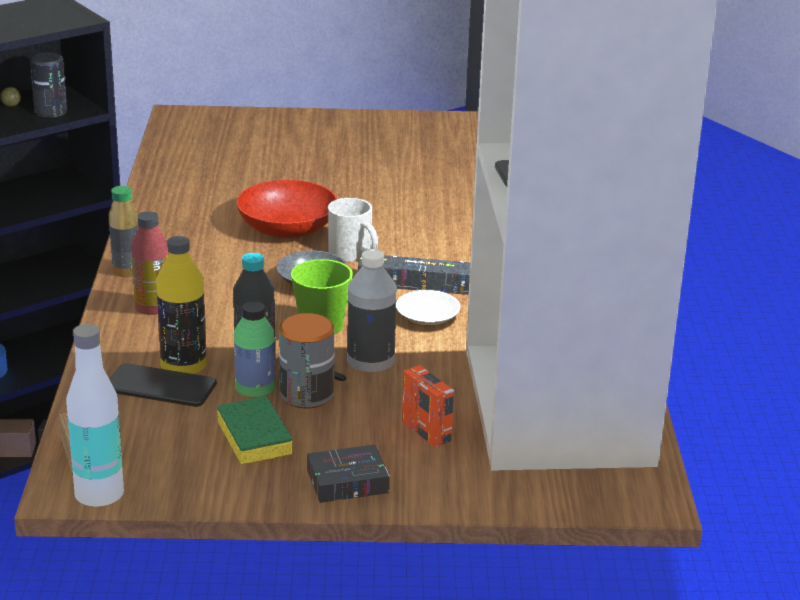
Which is nearer to us in this shot, the mug at column 350, row 228 or the bottle at column 181, row 310? -> The bottle
farther from camera: the cup at column 322, row 289 or the point at column 727, row 412? -> The point at column 727, row 412
Can you measure the mug at column 350, row 228 to the cup at column 322, row 289? [m] -> 0.25 m
